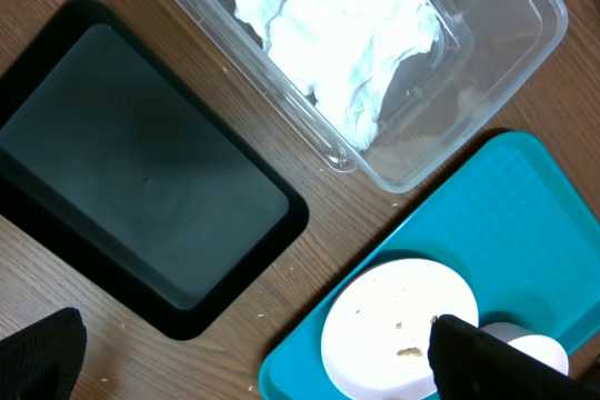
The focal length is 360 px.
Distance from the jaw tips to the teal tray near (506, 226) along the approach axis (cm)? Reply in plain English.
29.0 cm along the approach axis.
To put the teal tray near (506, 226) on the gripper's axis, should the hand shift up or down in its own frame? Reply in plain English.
In gripper coordinates, the vertical direction toward the teal tray near (506, 226) is down.
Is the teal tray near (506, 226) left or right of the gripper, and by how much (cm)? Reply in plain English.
28.5 cm to the right to line up with the teal tray near (506, 226).
